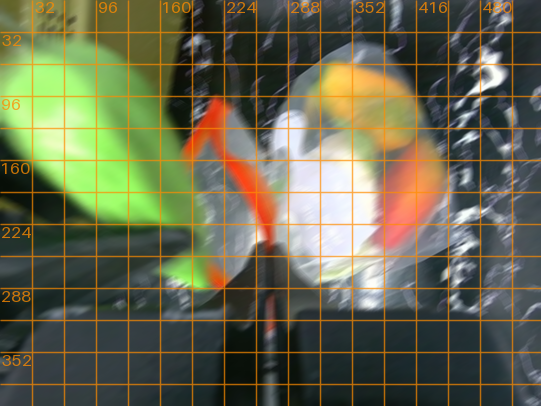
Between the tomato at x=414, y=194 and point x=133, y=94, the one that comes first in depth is point x=133, y=94.
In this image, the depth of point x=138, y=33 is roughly 30.5 cm.
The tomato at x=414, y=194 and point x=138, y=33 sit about 29.9 cm from each other.
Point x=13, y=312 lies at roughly 12.4 cm from the camera.
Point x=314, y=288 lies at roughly 9.1 cm from the camera.
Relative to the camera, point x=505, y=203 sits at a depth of 32.8 cm.
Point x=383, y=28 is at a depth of 33.1 cm.
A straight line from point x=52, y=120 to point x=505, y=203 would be 37.7 cm long.
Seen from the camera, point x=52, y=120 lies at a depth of 10.7 cm.
